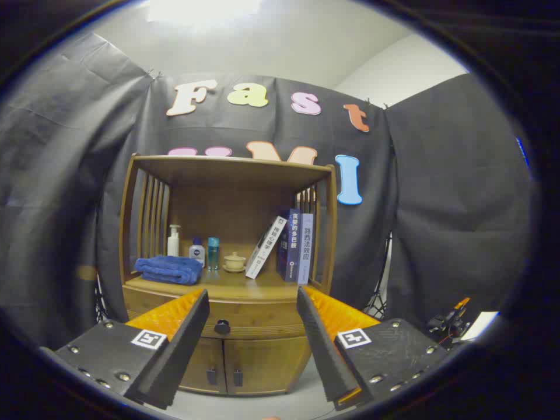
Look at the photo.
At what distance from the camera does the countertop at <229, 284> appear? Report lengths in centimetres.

49.9

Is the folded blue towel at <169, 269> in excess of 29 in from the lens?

No.

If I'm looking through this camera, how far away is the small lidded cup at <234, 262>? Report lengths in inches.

24.8

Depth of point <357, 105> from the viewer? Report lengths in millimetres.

1194

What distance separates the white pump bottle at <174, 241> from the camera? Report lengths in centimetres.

61.8

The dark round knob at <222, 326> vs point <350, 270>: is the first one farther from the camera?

No.

